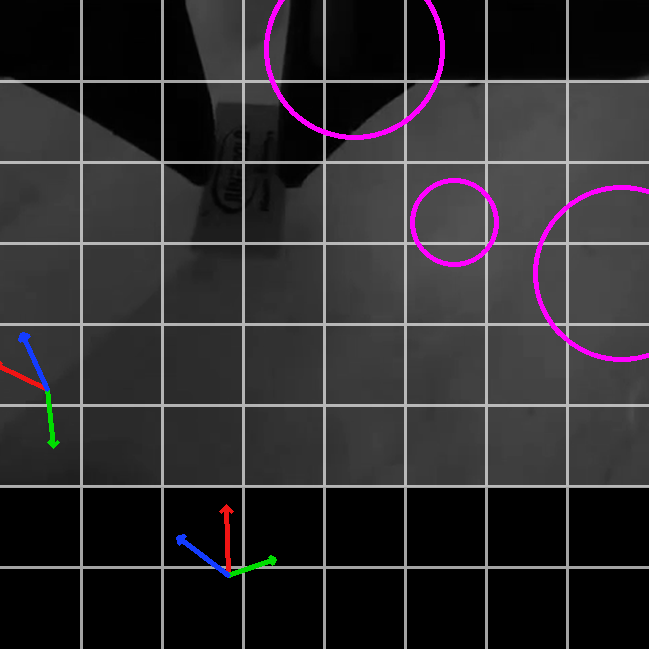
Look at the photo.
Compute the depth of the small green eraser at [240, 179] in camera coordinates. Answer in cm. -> 10.0
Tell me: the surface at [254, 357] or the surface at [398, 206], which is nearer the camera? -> surface at [254, 357]
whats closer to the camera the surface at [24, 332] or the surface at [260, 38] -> surface at [24, 332]
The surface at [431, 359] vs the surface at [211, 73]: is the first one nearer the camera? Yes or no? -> Yes.
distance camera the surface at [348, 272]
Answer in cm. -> 12.3
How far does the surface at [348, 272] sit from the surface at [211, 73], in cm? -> 8.9
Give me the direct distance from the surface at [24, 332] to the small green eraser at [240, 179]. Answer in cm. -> 7.1
